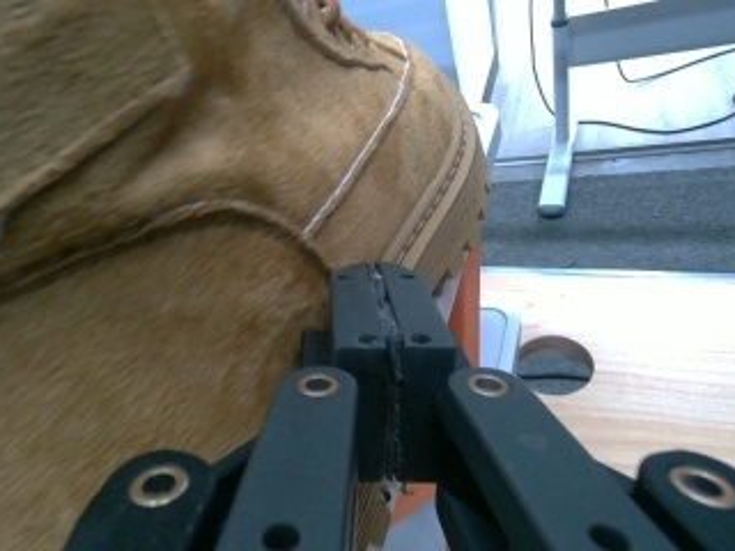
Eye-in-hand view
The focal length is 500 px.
the surface at (676, 400) range from camera (centimeters)	31.1
depth of the surface at (568, 313) (centimeters)	37.7
dist the surface at (568, 313) to the surface at (467, 435) (centimeters)	33.9
the surface at (171, 334)–the surface at (276, 425) distance (centimeters)	5.9
camera range to the surface at (632, 207) (centimeters)	137.4
measured depth of the surface at (467, 435) (centimeters)	6.6
